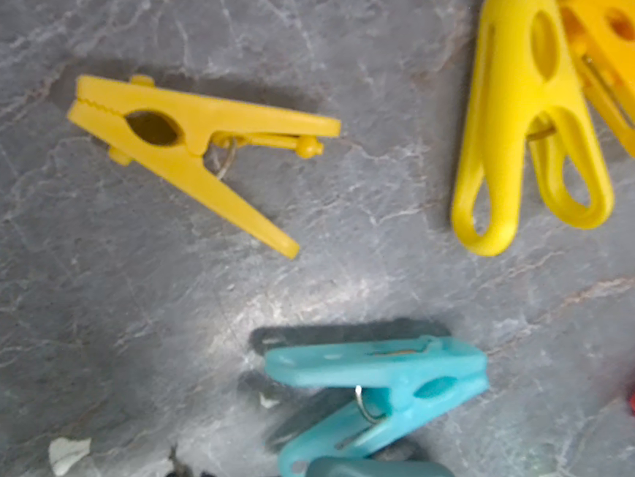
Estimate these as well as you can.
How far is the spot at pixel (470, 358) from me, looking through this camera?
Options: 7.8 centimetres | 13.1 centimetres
13.1 centimetres
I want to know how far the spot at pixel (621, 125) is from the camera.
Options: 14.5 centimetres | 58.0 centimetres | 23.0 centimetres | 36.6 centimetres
14.5 centimetres
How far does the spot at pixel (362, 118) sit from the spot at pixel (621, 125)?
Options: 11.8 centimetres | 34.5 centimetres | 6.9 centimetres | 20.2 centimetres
6.9 centimetres
